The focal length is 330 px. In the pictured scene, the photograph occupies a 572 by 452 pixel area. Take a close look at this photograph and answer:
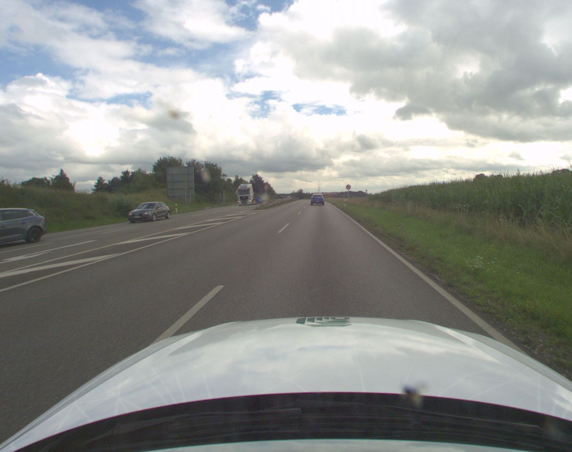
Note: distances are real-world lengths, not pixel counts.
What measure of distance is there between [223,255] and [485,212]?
1033 cm

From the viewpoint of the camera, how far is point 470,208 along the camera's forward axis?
48.2ft

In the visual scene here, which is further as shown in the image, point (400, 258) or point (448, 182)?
point (448, 182)

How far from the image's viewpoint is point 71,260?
899cm

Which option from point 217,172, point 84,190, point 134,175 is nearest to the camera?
point 84,190

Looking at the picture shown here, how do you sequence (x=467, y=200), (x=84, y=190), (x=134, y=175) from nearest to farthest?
(x=467, y=200) < (x=84, y=190) < (x=134, y=175)

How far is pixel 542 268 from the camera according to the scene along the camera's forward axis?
649cm

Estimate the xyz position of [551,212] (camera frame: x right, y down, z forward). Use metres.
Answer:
(7.73, -0.37, 8.82)

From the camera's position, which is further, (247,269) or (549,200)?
(549,200)

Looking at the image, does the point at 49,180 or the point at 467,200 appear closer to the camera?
the point at 467,200

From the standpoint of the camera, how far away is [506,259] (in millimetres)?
7786

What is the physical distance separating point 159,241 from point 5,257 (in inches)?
159

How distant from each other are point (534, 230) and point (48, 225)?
716 inches

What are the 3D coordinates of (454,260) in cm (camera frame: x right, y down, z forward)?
(364, 73, 683)

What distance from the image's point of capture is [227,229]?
1542 centimetres

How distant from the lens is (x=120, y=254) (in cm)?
968

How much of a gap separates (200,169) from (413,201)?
62.3 meters

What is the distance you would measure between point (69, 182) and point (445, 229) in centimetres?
3920

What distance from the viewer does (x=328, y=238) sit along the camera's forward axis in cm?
1130

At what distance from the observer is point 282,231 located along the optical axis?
1365 cm

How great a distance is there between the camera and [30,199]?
2539 cm

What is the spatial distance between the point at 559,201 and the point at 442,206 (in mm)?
9382

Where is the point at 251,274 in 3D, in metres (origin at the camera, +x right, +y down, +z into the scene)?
(-0.63, 0.89, 6.56)
